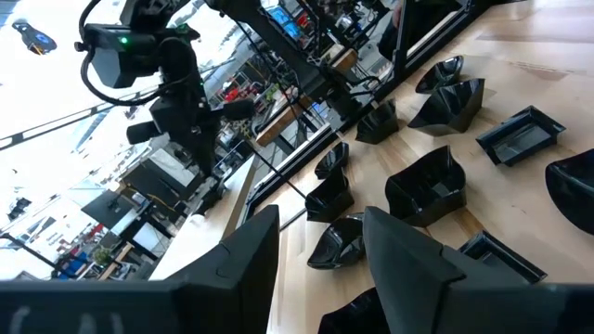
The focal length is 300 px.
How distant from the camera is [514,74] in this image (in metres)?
0.450

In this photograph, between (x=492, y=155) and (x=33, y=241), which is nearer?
(x=492, y=155)

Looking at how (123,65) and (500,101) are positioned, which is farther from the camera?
(500,101)

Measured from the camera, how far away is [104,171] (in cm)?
418.5

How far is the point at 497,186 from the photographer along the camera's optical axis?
0.984ft

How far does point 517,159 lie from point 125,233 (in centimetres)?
393.4

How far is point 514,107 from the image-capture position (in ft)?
1.296

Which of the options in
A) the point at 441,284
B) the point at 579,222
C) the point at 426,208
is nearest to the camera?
the point at 441,284

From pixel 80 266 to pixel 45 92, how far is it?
2333mm

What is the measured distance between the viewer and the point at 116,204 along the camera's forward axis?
3.667 metres

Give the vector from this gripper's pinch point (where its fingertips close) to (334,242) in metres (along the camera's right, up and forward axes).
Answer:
(0.038, -0.080, 0.302)

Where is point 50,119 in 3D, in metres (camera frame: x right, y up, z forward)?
(-3.361, 0.687, 4.017)

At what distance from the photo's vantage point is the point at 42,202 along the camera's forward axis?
12.349 ft

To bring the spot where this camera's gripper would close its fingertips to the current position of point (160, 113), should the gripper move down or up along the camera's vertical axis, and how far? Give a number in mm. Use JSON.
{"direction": "up", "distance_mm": 93}

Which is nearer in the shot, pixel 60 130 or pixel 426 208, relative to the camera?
pixel 426 208

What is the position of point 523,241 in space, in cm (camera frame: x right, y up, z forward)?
(18.3, -5.8, 24.2)

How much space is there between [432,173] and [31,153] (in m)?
5.008

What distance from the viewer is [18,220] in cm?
356.4

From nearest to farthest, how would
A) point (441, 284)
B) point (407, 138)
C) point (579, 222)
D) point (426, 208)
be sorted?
point (441, 284)
point (579, 222)
point (426, 208)
point (407, 138)

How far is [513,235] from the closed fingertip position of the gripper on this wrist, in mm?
225

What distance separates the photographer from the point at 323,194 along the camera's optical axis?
0.525 meters

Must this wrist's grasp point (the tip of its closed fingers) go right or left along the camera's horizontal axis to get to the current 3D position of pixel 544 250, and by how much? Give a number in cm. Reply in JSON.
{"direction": "right", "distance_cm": 17.7}

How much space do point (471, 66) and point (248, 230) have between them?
2.116 ft

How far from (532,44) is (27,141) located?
511.3cm

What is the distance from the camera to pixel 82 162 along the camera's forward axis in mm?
4088

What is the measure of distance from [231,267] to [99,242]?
14.327ft

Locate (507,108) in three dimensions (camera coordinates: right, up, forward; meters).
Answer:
(0.284, 0.084, 0.406)
